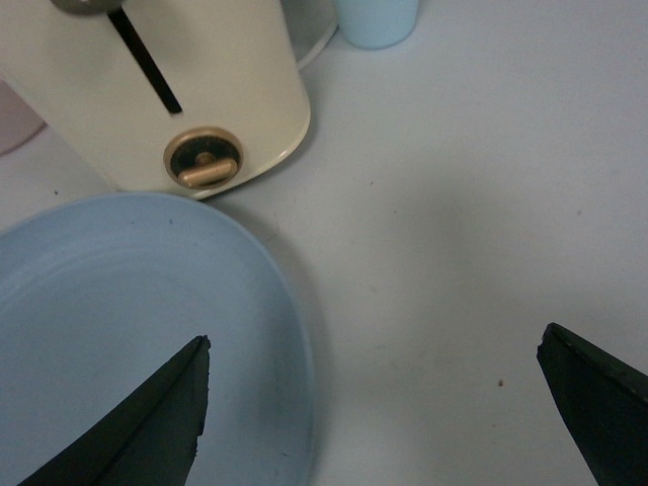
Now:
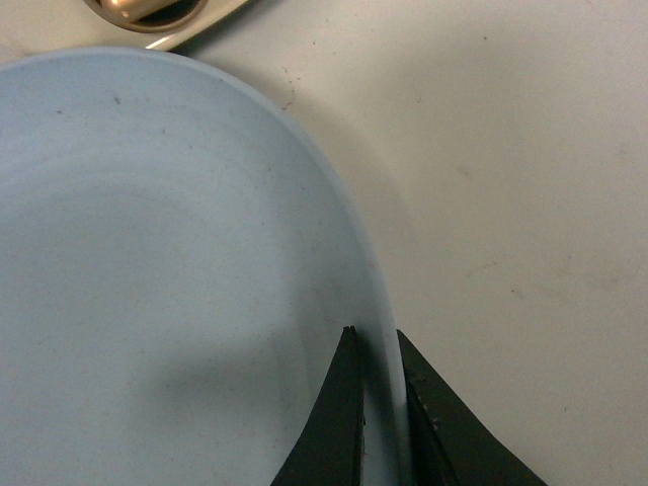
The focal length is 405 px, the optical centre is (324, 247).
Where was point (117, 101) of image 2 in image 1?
[172, 223]
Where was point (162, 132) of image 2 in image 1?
[195, 244]
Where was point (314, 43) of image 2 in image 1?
[295, 200]
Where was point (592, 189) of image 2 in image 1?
[444, 307]
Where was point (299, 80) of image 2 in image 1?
[283, 222]
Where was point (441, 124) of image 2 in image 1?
[363, 258]
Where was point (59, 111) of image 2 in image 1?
[134, 224]
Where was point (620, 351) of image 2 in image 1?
[449, 405]
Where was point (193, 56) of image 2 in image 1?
[221, 198]
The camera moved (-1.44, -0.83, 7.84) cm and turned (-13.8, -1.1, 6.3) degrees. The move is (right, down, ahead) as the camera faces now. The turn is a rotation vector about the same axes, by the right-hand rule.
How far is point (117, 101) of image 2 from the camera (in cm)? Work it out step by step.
Same point in image 1: (172, 223)
Lens distortion: small
Corrected for the turn = (172, 223) rotated by (13.8, 1.1, -6.3) degrees = (168, 140)
Parallax in x = 168 - 117 = 51 px
Pixels from centre = 168 - 324 = -156 px
Depth = (focal length * move right - pixels from centre * move ahead) / parallax = (405 * (-1.44) - (-156) * 7.84) / 51 = (-583.2 - (-1223.04)) / 51 = 639.84 / 51 = 12.5 cm
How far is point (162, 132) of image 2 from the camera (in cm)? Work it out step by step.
Same point in image 1: (195, 244)
Lens distortion: small
Corrected for the turn = (195, 244) rotated by (13.8, 1.1, -6.3) degrees = (195, 159)
Parallax in x = 195 - 162 = 33 px
Pixels from centre = 195 - 324 = -129 px
Depth = (focal length * move right - pixels from centre * move ahead) / parallax = (405 * (-1.44) - (-129) * 7.84) / 33 = (-583.2 - (-1011.36)) / 33 = 428.16 / 33 = 13.0 cm
